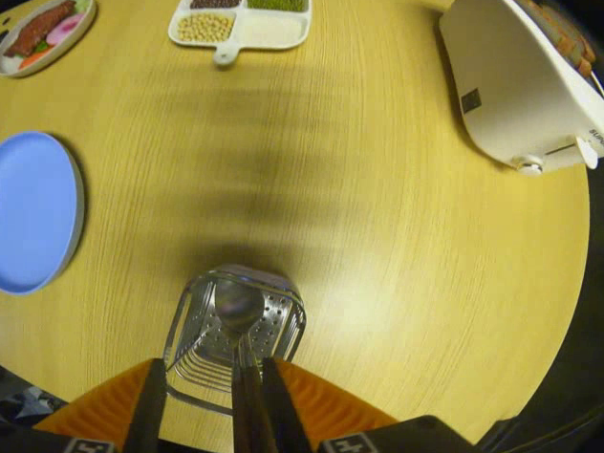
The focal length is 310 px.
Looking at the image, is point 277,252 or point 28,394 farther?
point 28,394

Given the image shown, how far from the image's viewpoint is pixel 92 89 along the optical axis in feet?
0.908

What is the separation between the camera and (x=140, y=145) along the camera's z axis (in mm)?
273

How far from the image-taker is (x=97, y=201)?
0.873 feet

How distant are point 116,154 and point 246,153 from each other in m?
0.136

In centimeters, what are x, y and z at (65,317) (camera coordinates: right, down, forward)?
(-24.9, 11.4, 25.3)

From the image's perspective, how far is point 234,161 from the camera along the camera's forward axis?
0.271m

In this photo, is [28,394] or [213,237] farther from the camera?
[28,394]

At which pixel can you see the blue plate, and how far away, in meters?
[25, 211], 0.254 meters

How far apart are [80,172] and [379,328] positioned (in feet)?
1.145

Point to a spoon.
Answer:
[241,305]

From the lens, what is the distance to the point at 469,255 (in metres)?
0.269

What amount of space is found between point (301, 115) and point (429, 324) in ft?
0.812

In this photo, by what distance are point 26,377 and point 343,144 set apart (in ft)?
1.643

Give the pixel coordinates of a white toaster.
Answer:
[527, 84]

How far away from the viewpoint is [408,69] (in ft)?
0.926

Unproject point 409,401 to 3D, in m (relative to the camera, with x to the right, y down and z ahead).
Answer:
(0.124, 0.193, 0.257)

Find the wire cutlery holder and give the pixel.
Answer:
(291,320)

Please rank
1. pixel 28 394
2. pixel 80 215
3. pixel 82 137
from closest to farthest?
pixel 80 215, pixel 82 137, pixel 28 394

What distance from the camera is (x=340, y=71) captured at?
11.06 inches

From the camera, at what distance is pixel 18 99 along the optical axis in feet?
0.887
